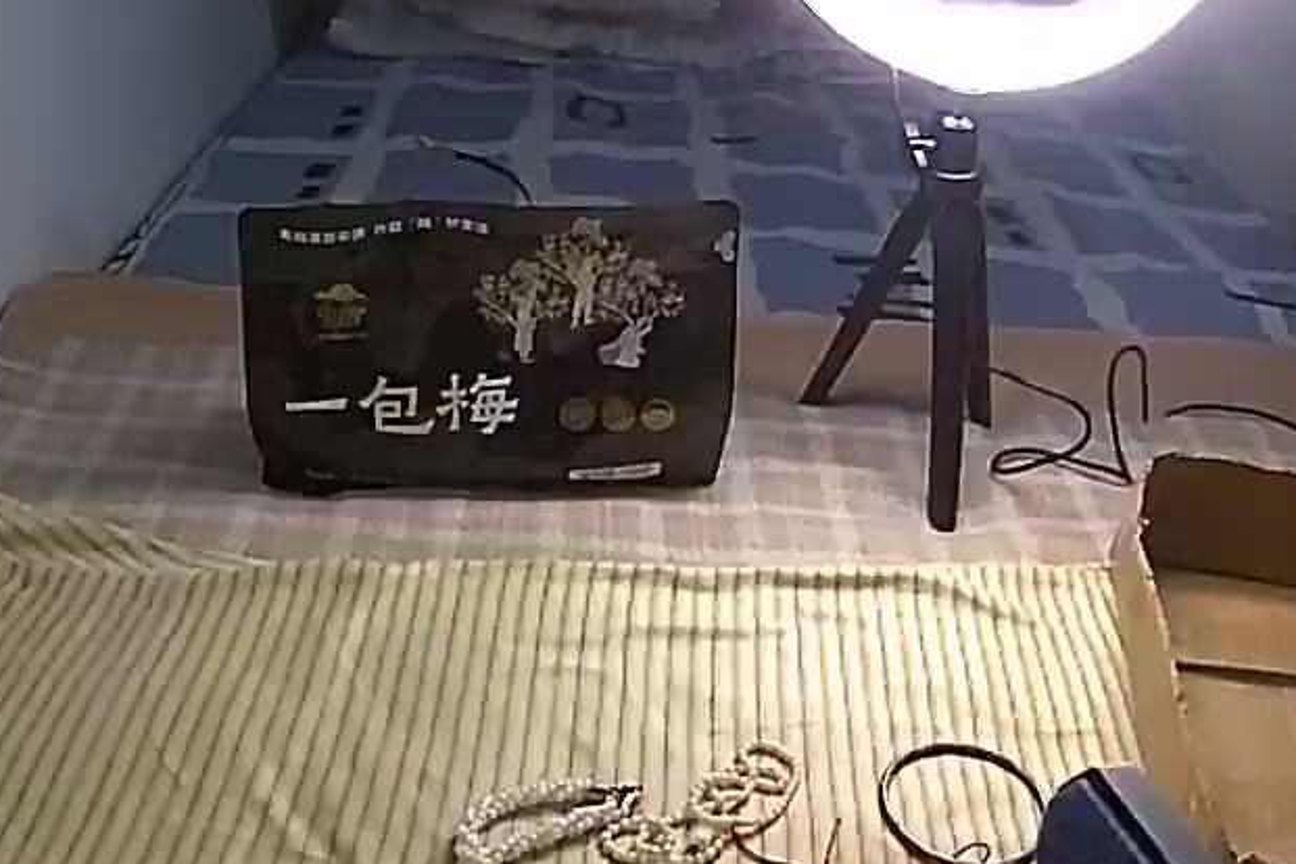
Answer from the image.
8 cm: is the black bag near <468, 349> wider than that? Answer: yes
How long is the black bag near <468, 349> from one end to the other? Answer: 24.0 cm or so.
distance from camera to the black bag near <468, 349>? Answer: Approximately 62.2 cm.
